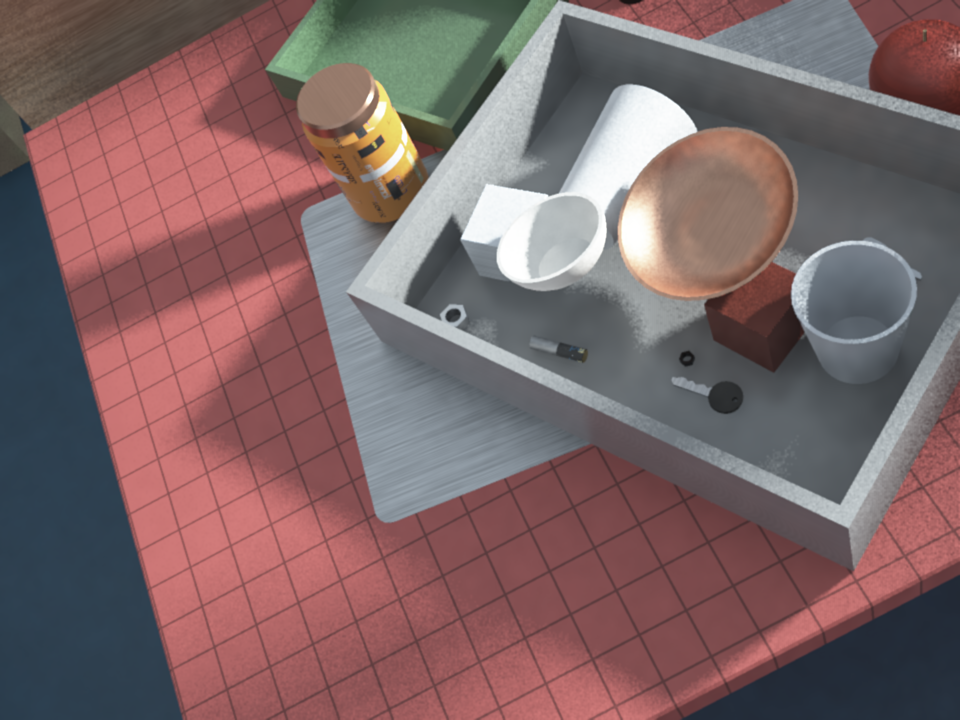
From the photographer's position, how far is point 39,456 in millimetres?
1902

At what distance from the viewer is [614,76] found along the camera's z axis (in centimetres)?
105.6

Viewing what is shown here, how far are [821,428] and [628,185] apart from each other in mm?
225

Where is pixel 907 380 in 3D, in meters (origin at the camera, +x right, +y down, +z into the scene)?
(0.289, 0.014, 0.865)

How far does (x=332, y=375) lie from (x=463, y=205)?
16.9 cm

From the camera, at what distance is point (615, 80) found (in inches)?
41.76

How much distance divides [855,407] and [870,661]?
65.5cm

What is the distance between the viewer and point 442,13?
3.819ft

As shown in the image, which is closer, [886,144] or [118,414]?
[886,144]

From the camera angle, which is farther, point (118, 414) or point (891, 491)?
point (118, 414)

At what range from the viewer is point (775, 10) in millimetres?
1057

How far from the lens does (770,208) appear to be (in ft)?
2.90

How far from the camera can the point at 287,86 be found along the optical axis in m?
1.15

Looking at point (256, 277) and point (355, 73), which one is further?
point (256, 277)

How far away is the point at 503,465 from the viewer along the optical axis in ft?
3.04

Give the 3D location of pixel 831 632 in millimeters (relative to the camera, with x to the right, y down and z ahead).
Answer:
(223, 173, 813)

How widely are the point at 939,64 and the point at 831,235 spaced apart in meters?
0.14

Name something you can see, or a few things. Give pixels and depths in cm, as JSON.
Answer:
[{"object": "cup", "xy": [855, 308], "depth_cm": 88.8}]
